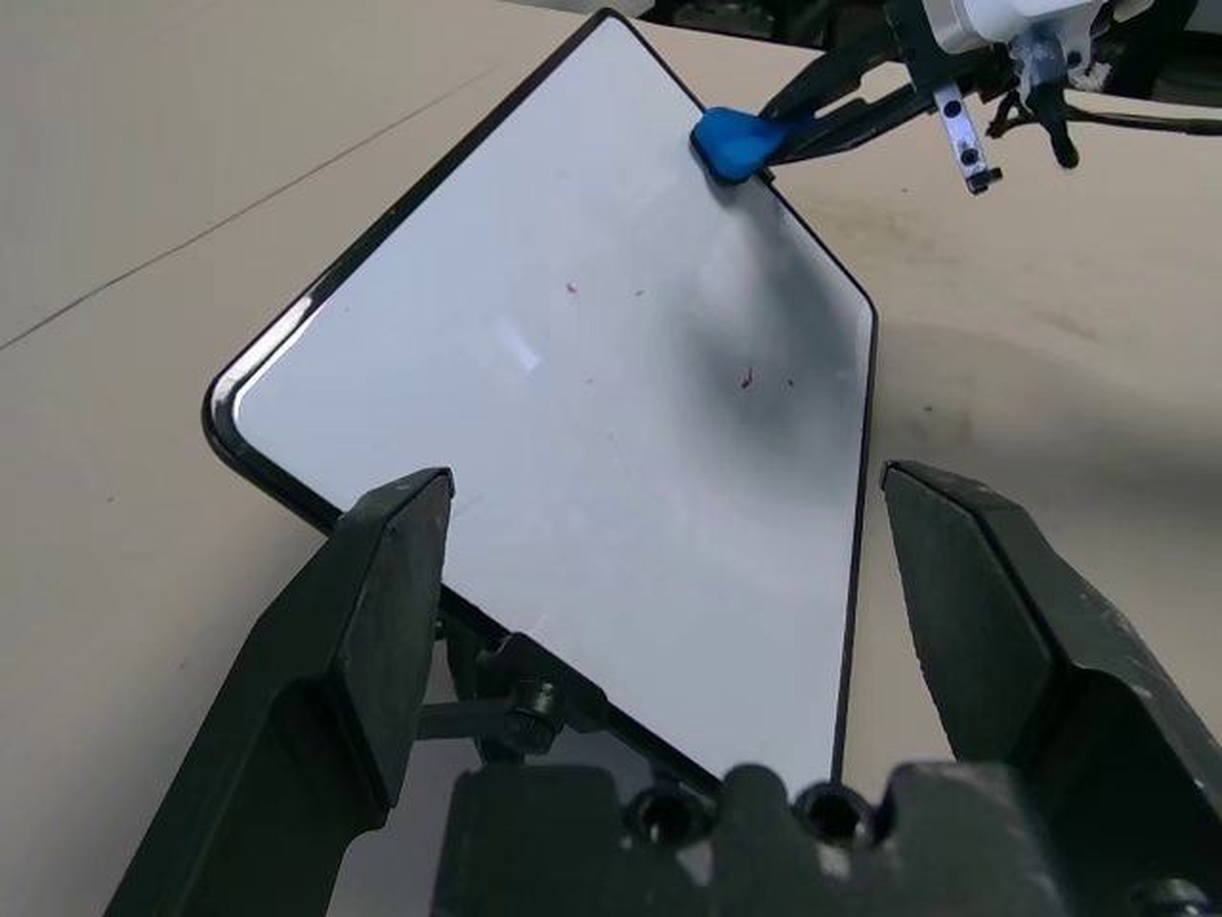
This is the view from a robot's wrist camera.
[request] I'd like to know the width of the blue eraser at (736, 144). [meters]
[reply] 0.035 m
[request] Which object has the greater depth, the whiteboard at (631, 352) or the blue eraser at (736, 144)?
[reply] the blue eraser
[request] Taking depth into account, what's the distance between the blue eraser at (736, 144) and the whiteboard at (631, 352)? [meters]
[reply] 0.134 m
